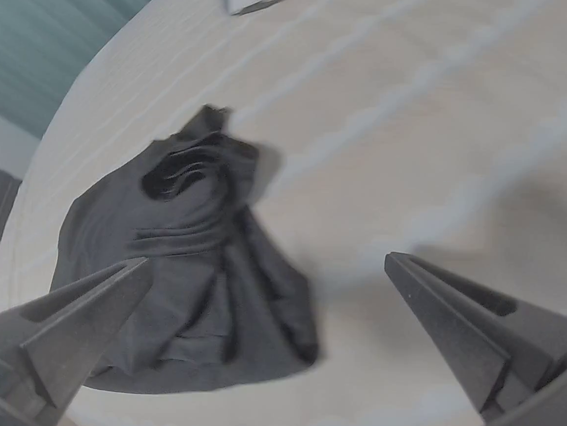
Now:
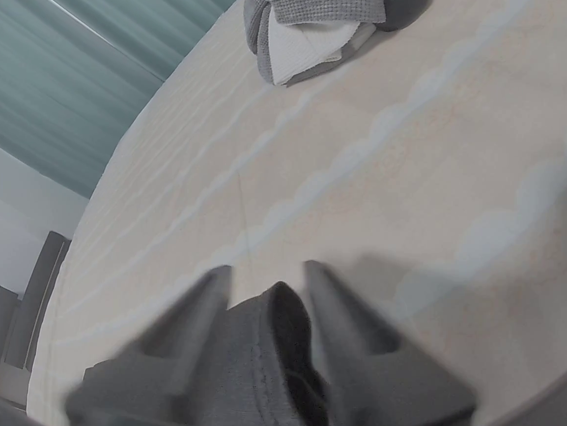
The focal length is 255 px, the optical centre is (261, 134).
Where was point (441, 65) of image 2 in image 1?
[317, 3]
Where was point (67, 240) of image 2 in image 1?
[15, 178]
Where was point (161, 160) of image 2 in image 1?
[136, 74]
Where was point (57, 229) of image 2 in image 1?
[5, 168]
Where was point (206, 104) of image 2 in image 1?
[177, 32]
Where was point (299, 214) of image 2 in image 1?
[236, 71]
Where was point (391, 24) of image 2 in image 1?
out of view
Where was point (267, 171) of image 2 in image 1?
[221, 58]
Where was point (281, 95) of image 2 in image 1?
[233, 20]
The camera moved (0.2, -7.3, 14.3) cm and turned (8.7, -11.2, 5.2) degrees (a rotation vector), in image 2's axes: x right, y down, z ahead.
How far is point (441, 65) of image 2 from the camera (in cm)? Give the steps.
In image 1: (317, 3)
Lens distortion: too large to triangulate
Depth by eye ≈ 12.1 cm
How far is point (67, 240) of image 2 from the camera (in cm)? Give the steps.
In image 1: (15, 178)
Lens distortion: too large to triangulate
Depth by eye ≈ 184.8 cm
